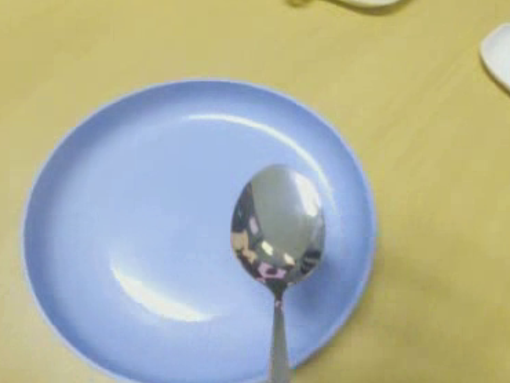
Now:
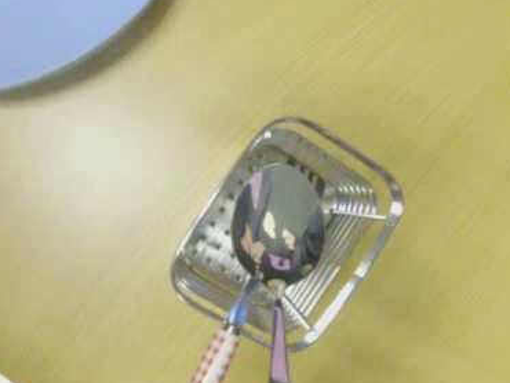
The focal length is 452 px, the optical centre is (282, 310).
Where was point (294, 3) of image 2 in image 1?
[482, 246]
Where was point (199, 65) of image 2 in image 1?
[408, 329]
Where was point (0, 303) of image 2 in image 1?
out of view
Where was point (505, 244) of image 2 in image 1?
out of view
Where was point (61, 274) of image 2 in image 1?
out of view
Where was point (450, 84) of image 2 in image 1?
out of view
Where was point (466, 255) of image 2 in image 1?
out of view
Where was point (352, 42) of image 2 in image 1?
out of view
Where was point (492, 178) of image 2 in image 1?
out of view
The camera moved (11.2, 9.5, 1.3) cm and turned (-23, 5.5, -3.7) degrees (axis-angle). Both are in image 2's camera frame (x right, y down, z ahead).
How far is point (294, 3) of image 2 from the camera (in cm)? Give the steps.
Match in image 1: (482, 246)
Lens distortion: too large to triangulate
Depth ≈ 25.0 cm
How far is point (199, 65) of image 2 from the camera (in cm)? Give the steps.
Match in image 1: (408, 329)
Lens distortion: too large to triangulate
Depth ≈ 25.7 cm
